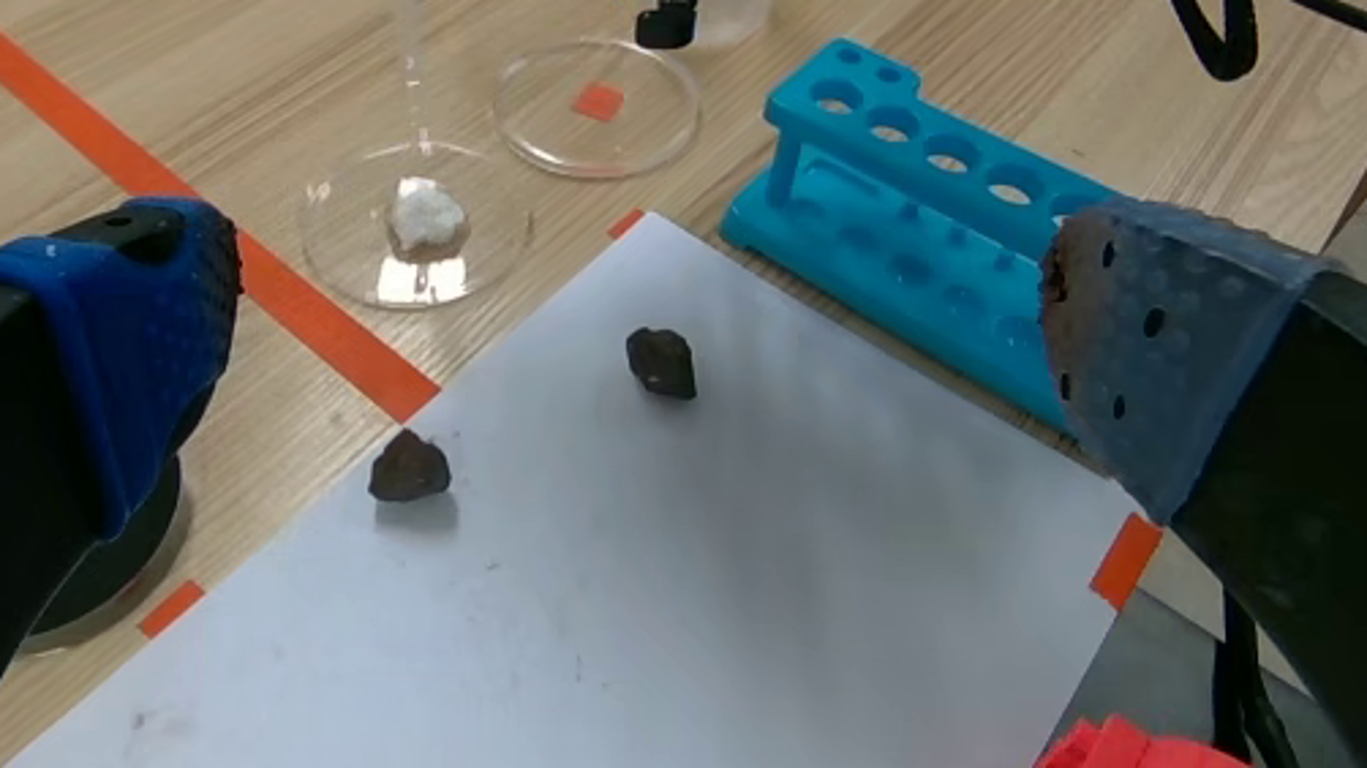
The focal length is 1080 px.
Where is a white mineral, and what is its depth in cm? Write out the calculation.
Pixel: (431, 216)
Edges: (388, 220), (467, 220)
Span in pixels = 467 − 388 = 79 px
True span ≈ 3.1 cm
Distance = focal length × true span / span in pixels = 1080 × 3.1 / 79 = 42.4 cm
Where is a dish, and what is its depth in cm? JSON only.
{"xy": [486, 243], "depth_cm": 42.5}
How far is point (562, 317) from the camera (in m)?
0.401
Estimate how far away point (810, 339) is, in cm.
39.4
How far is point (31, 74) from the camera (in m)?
0.498
